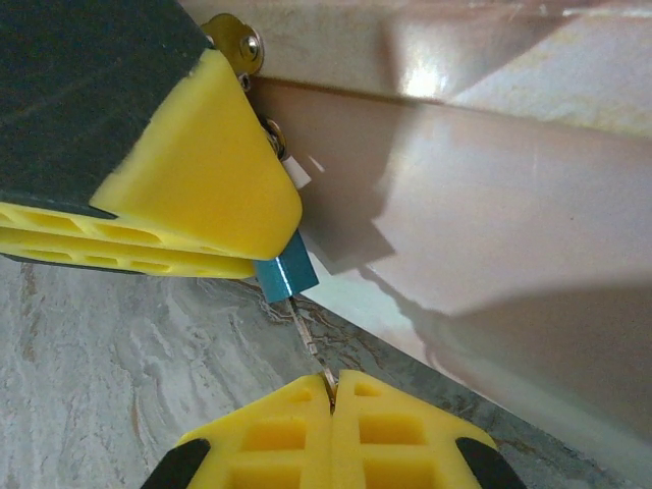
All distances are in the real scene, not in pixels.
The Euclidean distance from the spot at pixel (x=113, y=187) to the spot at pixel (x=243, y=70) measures 4.2 cm.
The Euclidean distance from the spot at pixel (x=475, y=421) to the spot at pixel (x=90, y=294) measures 21.6 cm.
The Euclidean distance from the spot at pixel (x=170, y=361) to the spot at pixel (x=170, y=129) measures 15.2 cm.
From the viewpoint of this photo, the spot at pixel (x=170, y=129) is 6.5 cm away.
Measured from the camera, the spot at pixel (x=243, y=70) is 8.6 cm away.
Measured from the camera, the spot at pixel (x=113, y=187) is 6.0 cm away.
